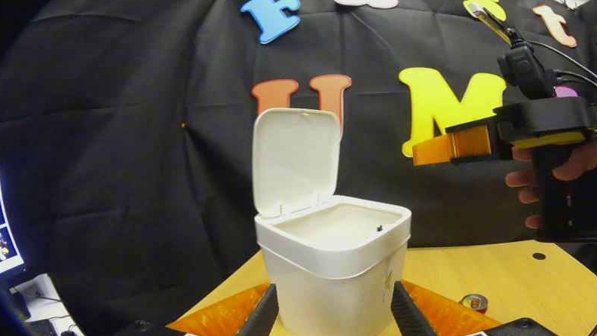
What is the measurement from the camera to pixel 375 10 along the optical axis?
2.081 feet

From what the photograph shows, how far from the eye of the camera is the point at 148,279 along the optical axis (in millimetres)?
661

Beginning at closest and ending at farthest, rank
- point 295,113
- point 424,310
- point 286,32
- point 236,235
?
point 424,310
point 295,113
point 286,32
point 236,235

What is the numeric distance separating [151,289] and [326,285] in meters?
0.782

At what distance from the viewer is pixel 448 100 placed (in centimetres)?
59.2

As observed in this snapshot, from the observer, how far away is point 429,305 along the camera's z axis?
0.092 metres

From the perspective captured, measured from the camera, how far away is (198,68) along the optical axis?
31.50 inches

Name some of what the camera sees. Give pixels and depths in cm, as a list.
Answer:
- bench (521,279): 37.1 cm

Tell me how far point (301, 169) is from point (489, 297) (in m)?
0.575

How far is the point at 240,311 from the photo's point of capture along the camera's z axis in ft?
0.335

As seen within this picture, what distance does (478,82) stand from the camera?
550 mm

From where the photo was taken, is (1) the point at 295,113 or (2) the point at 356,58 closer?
(1) the point at 295,113

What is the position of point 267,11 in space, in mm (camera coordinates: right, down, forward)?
(-154, -694, 753)

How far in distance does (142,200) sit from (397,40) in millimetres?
1016

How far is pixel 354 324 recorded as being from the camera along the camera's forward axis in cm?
28.2

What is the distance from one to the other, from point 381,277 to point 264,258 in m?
0.187

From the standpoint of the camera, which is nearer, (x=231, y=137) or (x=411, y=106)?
(x=411, y=106)

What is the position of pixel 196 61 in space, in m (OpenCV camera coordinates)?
(-0.414, -0.474, 0.801)
